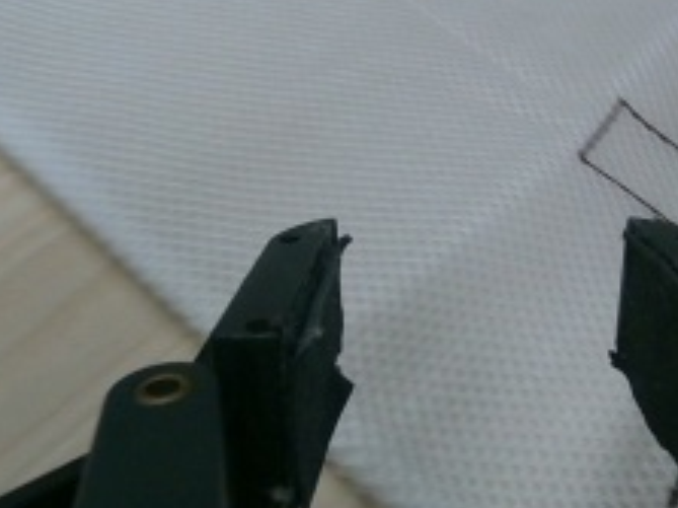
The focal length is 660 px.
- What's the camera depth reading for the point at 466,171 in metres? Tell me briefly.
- The estimated depth of the point at 466,171 from the camera is 0.207 meters.
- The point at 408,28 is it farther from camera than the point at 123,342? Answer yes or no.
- yes
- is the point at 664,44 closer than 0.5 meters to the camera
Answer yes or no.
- yes
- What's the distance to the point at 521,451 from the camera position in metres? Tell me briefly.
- The point at 521,451 is at a depth of 0.161 meters.
